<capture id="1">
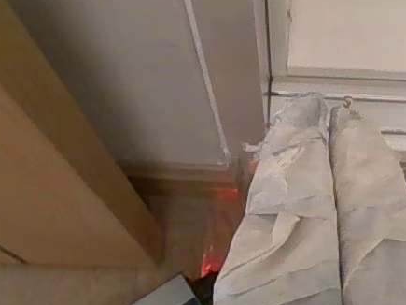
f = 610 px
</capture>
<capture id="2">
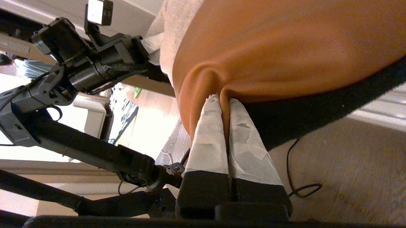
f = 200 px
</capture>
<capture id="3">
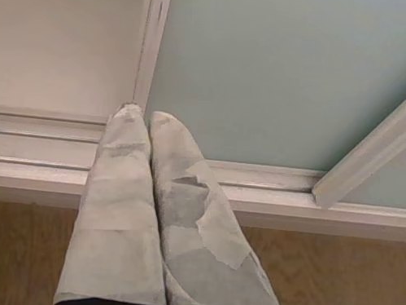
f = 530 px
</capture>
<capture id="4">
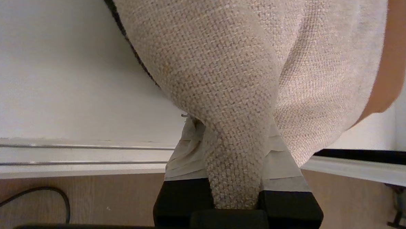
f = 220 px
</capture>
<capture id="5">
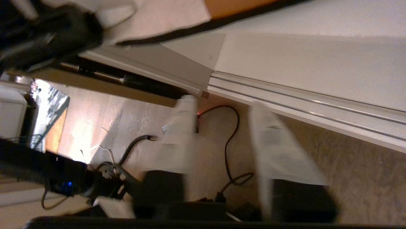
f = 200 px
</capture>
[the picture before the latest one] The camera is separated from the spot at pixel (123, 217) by 25.7 in.
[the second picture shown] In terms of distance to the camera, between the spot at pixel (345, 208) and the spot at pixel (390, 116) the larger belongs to the spot at pixel (345, 208).
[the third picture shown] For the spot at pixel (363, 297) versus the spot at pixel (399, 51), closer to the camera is the spot at pixel (399, 51).
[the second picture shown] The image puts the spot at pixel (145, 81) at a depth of 32.5 in.
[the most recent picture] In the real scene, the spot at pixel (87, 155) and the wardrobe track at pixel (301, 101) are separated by 72.1 in, point to point.
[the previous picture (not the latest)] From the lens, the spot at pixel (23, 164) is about 19.5 in away.
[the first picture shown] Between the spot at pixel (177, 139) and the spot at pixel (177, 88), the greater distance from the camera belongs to the spot at pixel (177, 139).
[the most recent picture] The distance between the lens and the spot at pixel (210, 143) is 39.0 in.
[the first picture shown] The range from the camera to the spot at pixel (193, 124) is 25.2 in.
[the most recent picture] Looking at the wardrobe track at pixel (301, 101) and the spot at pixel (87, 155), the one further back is the spot at pixel (87, 155).
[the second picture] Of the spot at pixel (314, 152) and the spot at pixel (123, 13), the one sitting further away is the spot at pixel (314, 152).
